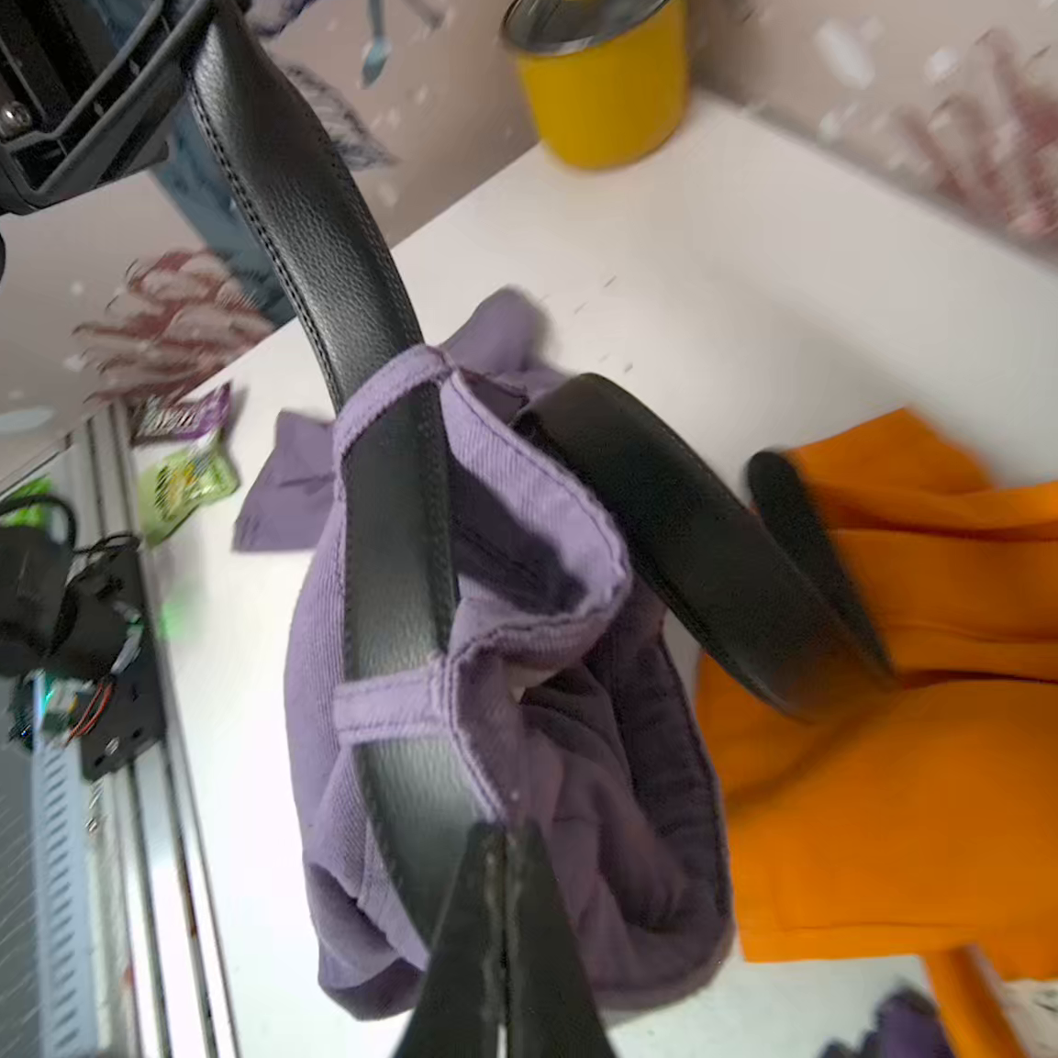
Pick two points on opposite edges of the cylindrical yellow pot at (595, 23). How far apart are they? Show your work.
Real size ≈ 15.8 cm
Opposite edges: (518, 65), (687, 58)
Apparent size = √((687 − 518)² + (65 − 58)²) = 169 px
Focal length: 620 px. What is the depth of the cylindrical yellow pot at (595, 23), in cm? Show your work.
Distance from the camera = focal length × real size / apparent size = 620 × 15.8 / 169 = 58.0 cm
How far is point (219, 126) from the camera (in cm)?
17.0
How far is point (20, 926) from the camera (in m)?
0.447
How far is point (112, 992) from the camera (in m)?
0.405
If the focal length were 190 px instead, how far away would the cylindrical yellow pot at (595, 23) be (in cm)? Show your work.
Distance from the camera = focal length × real size / apparent size = 190 × 15.8 / 169 = 17.8 cm
